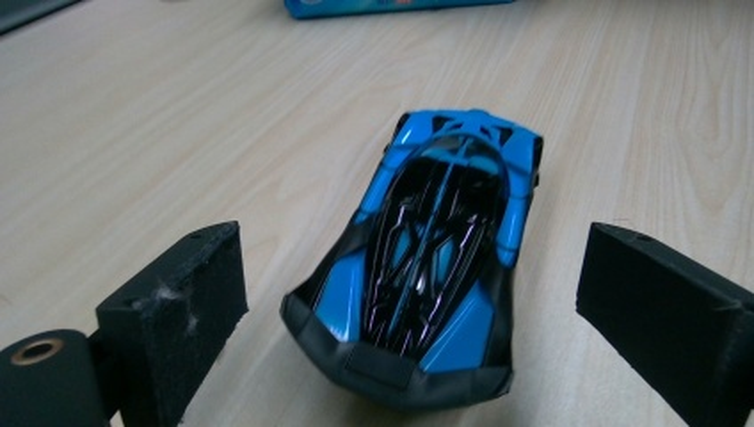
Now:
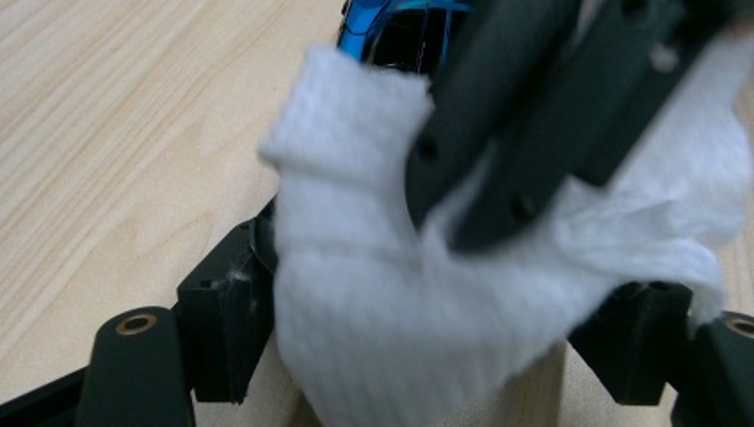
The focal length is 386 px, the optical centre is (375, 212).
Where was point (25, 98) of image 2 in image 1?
[176, 158]
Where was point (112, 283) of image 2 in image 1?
hidden
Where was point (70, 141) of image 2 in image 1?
[198, 185]
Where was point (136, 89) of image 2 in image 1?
[242, 156]
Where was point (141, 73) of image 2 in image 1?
[247, 147]
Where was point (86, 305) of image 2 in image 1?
hidden
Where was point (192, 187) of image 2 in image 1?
[269, 219]
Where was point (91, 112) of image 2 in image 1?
[213, 169]
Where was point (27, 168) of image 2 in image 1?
[170, 199]
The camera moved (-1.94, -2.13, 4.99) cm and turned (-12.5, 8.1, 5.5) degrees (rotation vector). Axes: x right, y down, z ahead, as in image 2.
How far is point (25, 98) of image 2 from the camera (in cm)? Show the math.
Same point in image 1: (176, 158)
Lens distortion: small
With the camera's turn undone = (176, 158) rotated by (12.5, -8.1, -5.5) degrees = (78, 84)
Parallax in x = 78 − 25 = 53 px
Pixels from centre = 78 − 375 = -297 px
Depth = (focal length × move right − pixels from centre × move ahead) ÷ parallax = (386 × (-1.94) − (-297) × 4.99) ÷ 53 = (-748.84 − (-1482.03)) ÷ 53 = 733.19 ÷ 53 = 13.8 cm
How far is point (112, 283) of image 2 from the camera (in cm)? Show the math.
Same point in image 1: hidden, so can't triangulate
Estimated depth ≈ 10.7 cm
